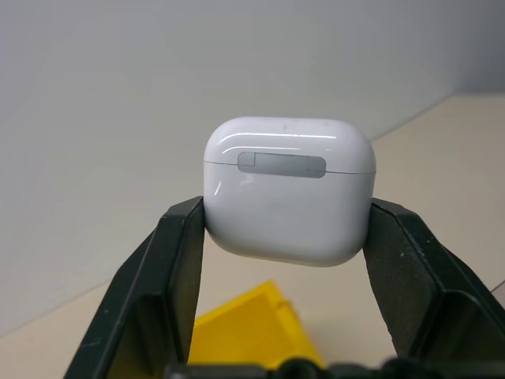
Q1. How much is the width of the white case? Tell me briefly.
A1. 4.8 cm, roughly.

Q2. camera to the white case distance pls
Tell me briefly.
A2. Somewhere near 8.7 cm.

